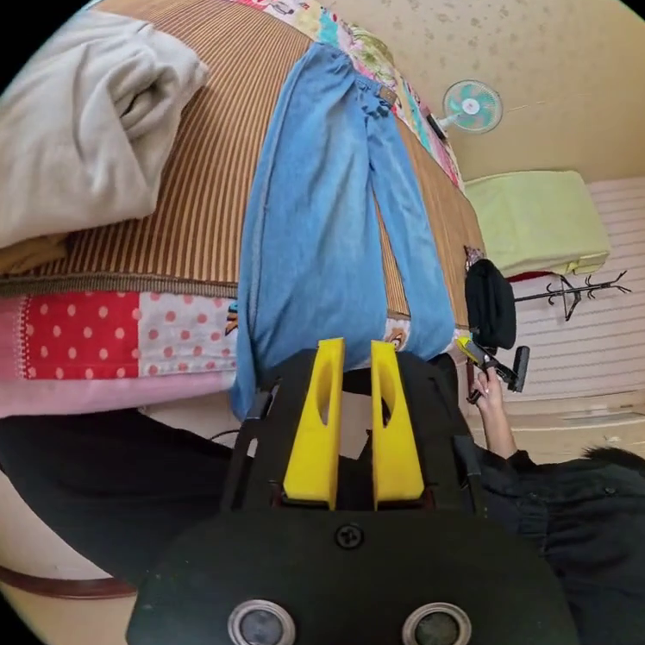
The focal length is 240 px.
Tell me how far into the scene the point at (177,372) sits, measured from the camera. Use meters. 0.215 m.
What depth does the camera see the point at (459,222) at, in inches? 35.6 in.
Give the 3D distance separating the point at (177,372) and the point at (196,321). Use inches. 2.1 in.
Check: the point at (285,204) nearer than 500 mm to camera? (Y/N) Y.
